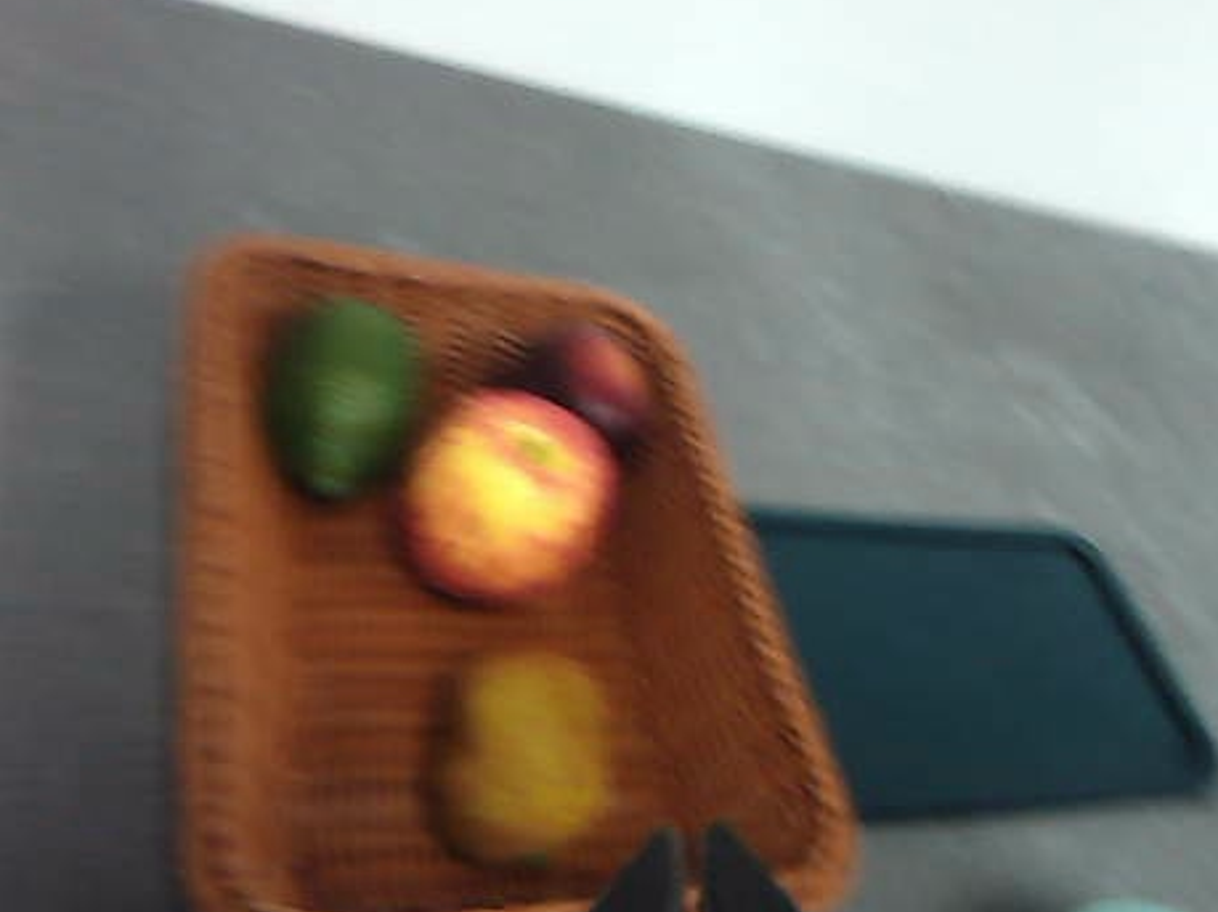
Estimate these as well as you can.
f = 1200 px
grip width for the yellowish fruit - 0.051 m
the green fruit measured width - 0.054 m
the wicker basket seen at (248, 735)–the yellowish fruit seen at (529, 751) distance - 0.079 m
